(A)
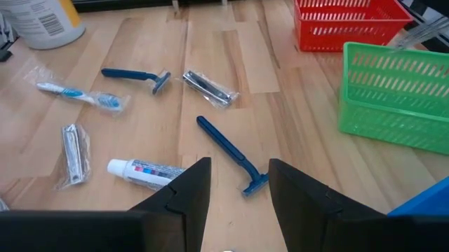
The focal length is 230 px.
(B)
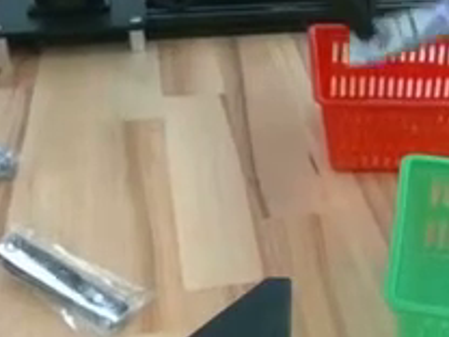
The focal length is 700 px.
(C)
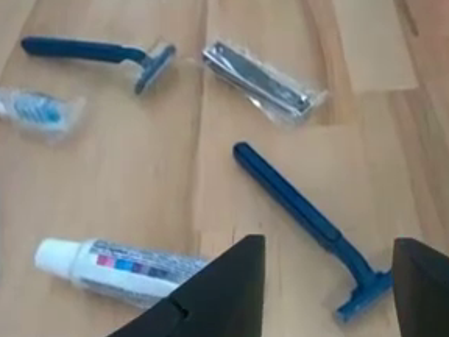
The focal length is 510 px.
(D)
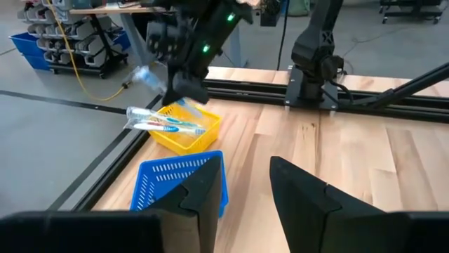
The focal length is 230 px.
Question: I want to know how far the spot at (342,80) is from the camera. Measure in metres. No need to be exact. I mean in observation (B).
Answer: ~0.51 m

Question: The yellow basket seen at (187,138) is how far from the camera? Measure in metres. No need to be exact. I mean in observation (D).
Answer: ~0.50 m

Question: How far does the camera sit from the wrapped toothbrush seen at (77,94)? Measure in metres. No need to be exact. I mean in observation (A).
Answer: ~0.31 m

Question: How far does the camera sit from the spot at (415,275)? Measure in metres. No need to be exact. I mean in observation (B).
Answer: ~0.35 m

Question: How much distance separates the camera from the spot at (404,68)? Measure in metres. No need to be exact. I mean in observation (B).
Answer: ~0.50 m

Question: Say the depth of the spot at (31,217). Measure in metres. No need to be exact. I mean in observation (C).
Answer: ~0.28 m

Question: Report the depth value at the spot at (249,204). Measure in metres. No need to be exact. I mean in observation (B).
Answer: ~0.42 m

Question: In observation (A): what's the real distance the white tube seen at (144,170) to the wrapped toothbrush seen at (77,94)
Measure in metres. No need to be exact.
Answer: ~0.18 m

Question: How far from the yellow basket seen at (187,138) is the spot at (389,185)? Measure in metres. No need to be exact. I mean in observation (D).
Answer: ~0.39 m

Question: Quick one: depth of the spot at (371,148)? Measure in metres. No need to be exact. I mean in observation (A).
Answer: ~0.25 m

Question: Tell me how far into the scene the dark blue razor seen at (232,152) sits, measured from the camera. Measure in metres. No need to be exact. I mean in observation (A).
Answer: ~0.24 m

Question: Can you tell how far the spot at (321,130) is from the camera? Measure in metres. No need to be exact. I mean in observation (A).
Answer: ~0.27 m

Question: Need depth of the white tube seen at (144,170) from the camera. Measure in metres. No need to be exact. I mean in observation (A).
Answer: ~0.22 m

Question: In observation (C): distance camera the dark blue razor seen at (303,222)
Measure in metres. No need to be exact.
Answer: ~0.24 m

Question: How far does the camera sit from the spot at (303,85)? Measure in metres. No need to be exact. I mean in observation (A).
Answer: ~0.32 m

